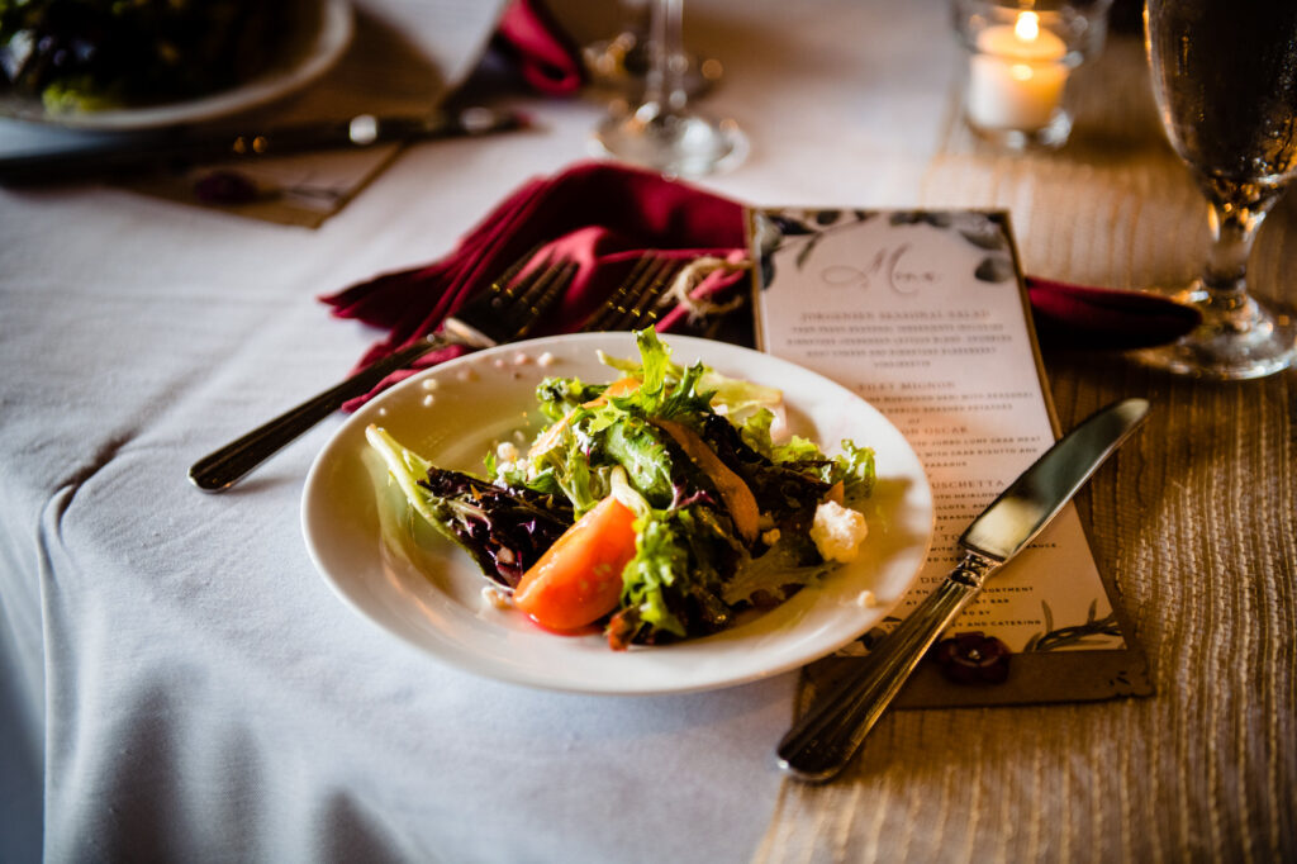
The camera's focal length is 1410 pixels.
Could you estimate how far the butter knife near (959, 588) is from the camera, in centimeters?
~43.7 centimeters.
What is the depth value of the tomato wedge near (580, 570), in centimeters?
~41.3 centimeters.
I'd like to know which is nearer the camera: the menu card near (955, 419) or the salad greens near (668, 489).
The salad greens.
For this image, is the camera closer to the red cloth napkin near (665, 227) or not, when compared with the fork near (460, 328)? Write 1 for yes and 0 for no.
0
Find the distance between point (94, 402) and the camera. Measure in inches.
~20.8 inches.
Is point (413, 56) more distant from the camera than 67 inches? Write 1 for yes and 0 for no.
0
